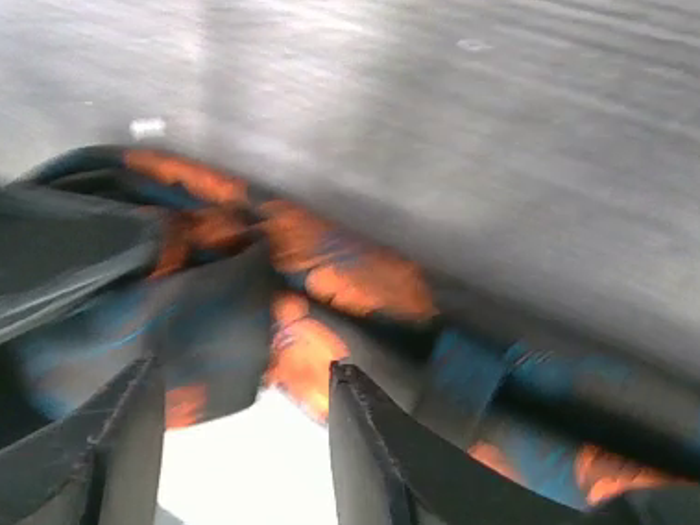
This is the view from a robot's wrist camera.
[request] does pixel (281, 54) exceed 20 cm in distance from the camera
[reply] no
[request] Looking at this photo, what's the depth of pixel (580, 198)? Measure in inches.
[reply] about 4.8 in
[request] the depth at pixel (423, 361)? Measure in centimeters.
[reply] about 14.6 cm
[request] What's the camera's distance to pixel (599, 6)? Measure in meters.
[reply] about 0.104 m
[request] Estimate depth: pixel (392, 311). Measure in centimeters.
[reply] about 14.8 cm
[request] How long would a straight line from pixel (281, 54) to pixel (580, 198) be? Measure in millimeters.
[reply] about 59 mm
